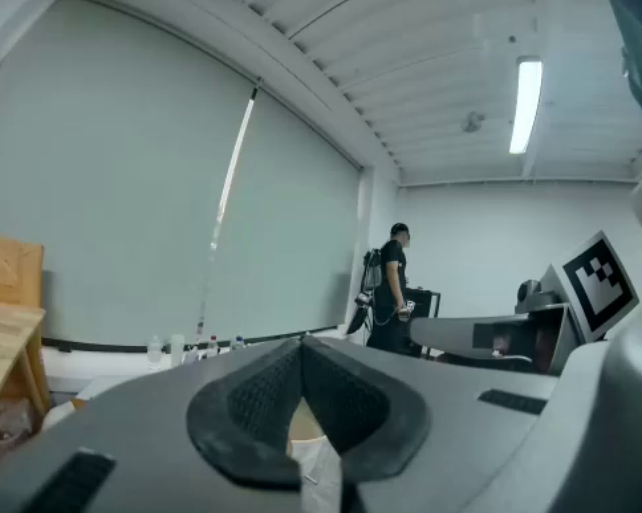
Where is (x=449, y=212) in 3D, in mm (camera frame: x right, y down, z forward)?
(2044, -662, 2914)

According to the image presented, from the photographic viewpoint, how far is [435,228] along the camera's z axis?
119.40 inches

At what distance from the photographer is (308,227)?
6.348ft

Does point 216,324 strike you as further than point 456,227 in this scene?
No

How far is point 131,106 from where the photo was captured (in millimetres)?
670

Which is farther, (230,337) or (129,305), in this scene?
(230,337)

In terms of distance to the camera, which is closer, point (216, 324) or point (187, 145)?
point (187, 145)

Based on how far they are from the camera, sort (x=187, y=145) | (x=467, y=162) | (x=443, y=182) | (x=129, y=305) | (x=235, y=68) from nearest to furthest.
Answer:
(x=129, y=305) < (x=187, y=145) < (x=235, y=68) < (x=467, y=162) < (x=443, y=182)

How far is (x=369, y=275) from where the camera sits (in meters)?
2.005

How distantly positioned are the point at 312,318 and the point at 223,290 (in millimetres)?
1086

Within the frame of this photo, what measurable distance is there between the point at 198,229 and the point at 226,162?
520 millimetres

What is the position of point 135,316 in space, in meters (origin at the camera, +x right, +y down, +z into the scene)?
(-1.051, 0.370, 0.864)

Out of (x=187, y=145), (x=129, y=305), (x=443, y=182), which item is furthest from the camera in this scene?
(x=443, y=182)

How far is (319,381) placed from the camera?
8.5 cm

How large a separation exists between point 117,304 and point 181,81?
146.3 centimetres

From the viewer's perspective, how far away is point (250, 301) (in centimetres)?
149.3

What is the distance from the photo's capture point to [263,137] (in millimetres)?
1424

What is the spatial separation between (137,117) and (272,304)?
1668 millimetres

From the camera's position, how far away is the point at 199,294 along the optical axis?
1.174 metres

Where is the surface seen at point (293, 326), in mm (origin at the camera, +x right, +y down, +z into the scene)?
(-256, 690, 1900)

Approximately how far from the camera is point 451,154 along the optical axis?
2.411 metres

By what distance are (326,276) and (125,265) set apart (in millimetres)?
1828

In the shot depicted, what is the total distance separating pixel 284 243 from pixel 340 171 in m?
1.217
